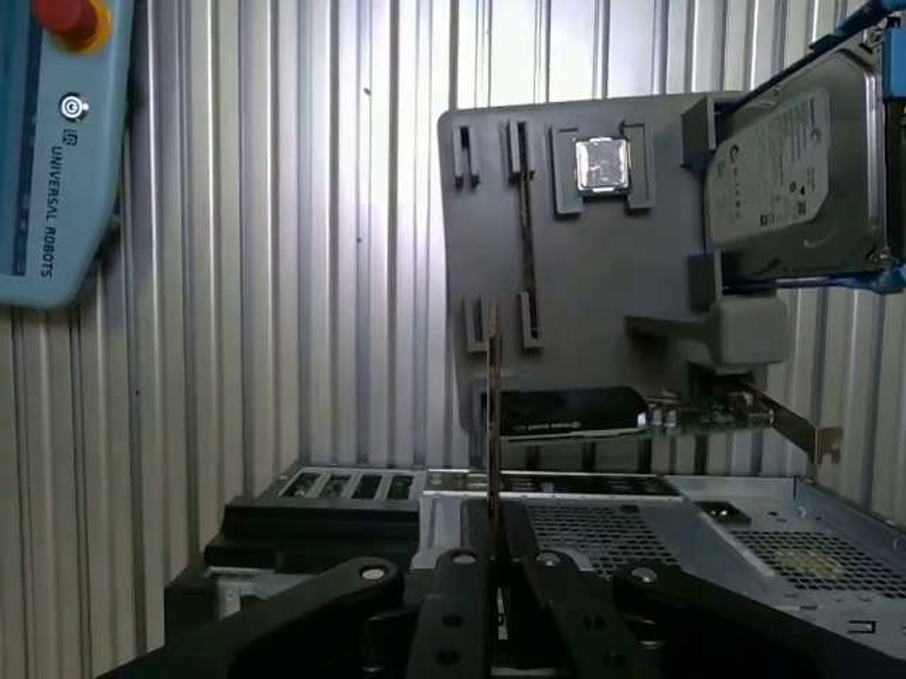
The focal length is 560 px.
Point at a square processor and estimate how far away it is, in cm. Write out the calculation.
Position in the image: (602, 156)
Edge pixels: (602, 137), (602, 194)
Size in pixels = 194 - 137 = 57 px
Actual size ~ 3.6 cm
Distance = focal length * actual size / size in pixels = 560 * 3.6 / 57 = 35.4 cm
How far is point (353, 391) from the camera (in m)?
0.383
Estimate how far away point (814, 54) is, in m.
0.256
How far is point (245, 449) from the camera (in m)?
0.386
